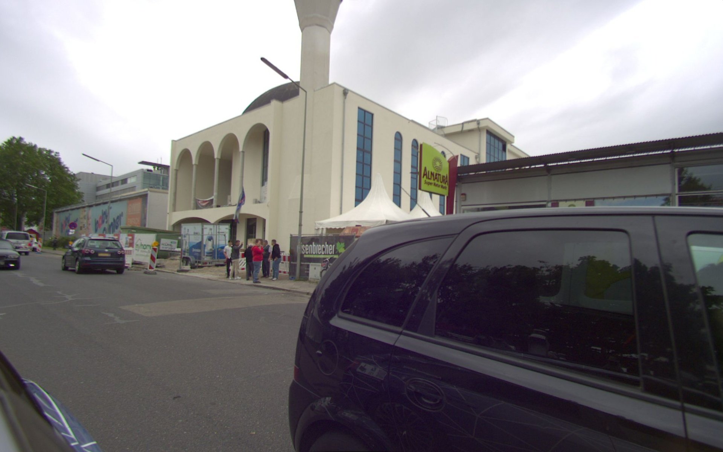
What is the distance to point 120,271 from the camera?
1619cm

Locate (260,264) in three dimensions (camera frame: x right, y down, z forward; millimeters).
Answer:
(-3947, 1609, 15446)

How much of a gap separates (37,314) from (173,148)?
3547 centimetres

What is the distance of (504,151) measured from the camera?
4532 centimetres

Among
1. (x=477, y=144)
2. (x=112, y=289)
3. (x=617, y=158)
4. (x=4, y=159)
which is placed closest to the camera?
(x=112, y=289)

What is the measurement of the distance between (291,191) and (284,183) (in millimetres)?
1025

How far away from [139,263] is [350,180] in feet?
49.0

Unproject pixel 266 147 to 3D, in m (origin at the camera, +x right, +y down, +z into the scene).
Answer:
(-7.76, -6.48, 32.62)

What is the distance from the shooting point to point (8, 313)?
7172mm

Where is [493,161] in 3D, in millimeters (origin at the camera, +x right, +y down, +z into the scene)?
(5487, -2431, 14968)

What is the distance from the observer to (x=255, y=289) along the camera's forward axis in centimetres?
1322

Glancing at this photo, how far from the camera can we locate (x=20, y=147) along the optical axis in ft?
247

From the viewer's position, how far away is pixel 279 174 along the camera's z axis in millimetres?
27495

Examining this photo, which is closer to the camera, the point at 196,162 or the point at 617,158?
the point at 617,158

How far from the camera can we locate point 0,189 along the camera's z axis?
73.1m

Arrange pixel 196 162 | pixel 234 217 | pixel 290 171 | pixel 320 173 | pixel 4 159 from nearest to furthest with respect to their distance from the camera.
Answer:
pixel 320 173 → pixel 290 171 → pixel 234 217 → pixel 196 162 → pixel 4 159

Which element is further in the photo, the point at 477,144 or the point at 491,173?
the point at 477,144

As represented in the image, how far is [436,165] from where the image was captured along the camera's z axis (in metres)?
14.1

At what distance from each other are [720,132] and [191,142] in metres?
37.3

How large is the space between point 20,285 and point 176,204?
1142 inches

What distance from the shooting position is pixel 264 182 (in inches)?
1264

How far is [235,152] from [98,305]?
28090 millimetres

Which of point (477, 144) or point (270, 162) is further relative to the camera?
point (477, 144)
